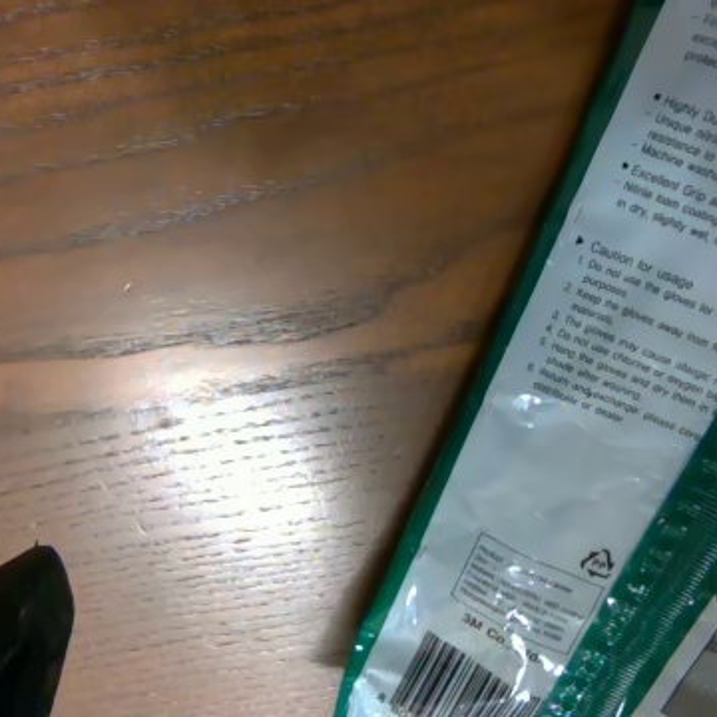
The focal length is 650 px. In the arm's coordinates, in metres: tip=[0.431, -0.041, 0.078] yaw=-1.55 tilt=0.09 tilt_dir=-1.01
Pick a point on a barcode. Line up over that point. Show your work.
Barcode: at (449, 688)
Where the gripper would land: (353, 363)
Error right in the image ≈ 0.025 m
Error up in the image ≈ -0.090 m
Image right, in the arm's axes = (cos(yaw), sin(yaw)) = (cos(-1.55), sin(-1.55)) = (0.021, -1.000)
Image up, in the arm's axes = (-sin(yaw), cos(yaw)) = (1.000, 0.021)
Move = error right × image right + error up × image up = 0.025 × (0.021, -1.000) + (-0.090) × (1.000, 0.021) = (-0.089, -0.027) m
Target = tip + move = (0.431, -0.041) + (-0.089, -0.027) = (0.342, -0.068) m
Distance to move = √((-0.089)² + (-0.027)²) = 0.093 m
Lined up before the move (within 0.02 m)? 0.093 ≥ 0.02, so no
